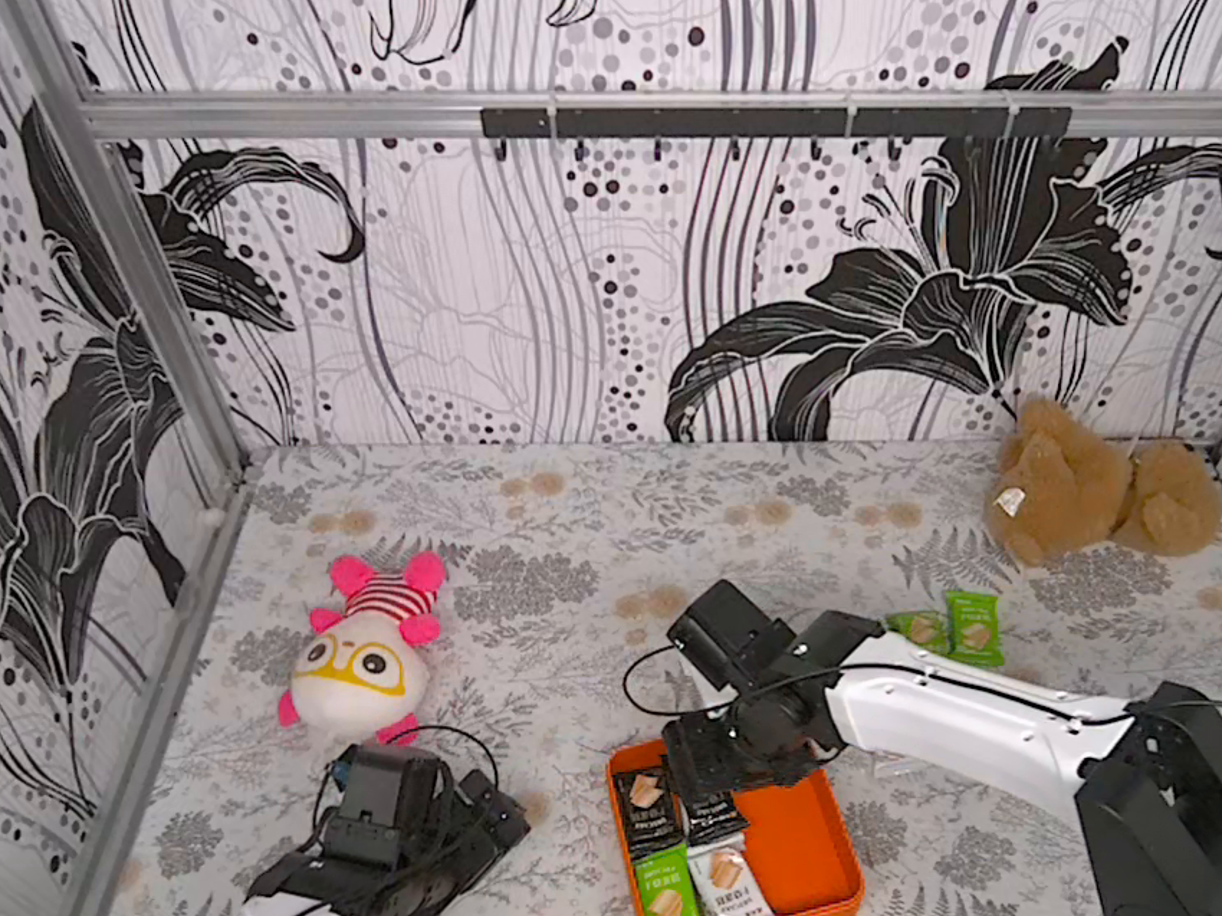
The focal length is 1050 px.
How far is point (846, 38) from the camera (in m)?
0.909
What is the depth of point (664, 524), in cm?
117.3
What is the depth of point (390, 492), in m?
1.205
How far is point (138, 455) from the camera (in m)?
1.080
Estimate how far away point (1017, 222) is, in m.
1.060
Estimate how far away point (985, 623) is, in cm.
106.9
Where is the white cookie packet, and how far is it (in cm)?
(733, 896), 87.0 cm
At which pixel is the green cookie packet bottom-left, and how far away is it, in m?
(672, 896), 0.868 m
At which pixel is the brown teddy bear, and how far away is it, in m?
(1064, 492), 1.069 m
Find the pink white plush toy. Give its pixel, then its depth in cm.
(361, 667), 96.1 cm
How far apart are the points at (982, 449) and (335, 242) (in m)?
0.751
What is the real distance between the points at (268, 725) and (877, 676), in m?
0.645
